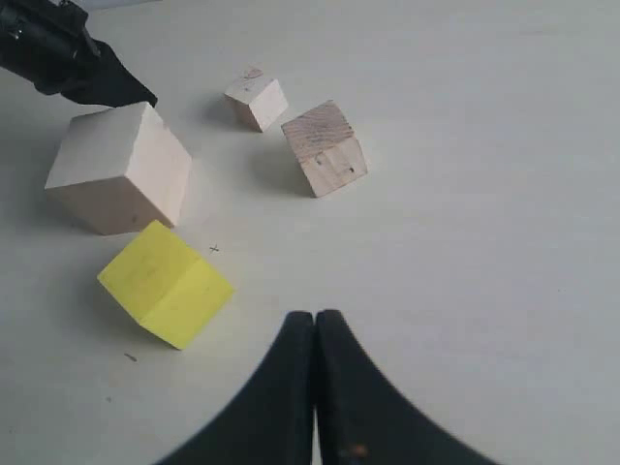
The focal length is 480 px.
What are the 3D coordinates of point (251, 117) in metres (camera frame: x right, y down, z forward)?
(-0.055, -0.094, 0.462)

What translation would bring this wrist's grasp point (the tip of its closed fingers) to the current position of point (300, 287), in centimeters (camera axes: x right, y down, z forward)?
(-0.7, 2.2, 24.7)

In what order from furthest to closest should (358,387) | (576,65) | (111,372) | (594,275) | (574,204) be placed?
(576,65), (111,372), (574,204), (594,275), (358,387)

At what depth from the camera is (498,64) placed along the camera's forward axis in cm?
43.3

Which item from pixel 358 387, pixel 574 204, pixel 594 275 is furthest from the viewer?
pixel 574 204

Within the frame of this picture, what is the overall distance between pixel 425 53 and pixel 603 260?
254mm

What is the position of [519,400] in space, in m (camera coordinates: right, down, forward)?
(0.124, 0.109, 0.283)

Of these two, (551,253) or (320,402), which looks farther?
(551,253)

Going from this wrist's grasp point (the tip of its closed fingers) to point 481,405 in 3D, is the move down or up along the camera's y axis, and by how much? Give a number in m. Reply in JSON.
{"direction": "down", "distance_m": 0.080}

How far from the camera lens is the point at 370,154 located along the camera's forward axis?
419 mm

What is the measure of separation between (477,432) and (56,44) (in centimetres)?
39.0

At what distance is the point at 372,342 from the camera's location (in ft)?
1.074

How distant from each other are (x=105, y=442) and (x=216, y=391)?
0.089 meters

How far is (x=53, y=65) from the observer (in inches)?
14.38

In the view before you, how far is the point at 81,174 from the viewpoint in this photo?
0.384 metres

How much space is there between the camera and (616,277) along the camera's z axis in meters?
0.304

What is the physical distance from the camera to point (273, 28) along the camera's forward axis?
22.35 inches

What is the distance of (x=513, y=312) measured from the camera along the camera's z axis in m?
0.311

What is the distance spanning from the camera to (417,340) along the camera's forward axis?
1.047 feet

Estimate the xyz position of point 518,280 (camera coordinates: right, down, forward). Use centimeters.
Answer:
(14.1, 4.4, 32.1)

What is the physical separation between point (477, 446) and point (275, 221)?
8.74 inches

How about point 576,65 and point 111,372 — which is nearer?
point 111,372

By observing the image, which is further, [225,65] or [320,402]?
[225,65]

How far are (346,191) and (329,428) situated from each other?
0.330m

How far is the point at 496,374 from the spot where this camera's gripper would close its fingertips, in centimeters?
21.7

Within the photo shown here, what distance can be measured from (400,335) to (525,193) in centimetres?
14.2

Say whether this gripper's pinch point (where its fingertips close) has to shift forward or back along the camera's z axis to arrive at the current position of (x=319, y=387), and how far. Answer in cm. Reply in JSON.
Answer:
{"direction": "back", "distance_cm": 1.9}
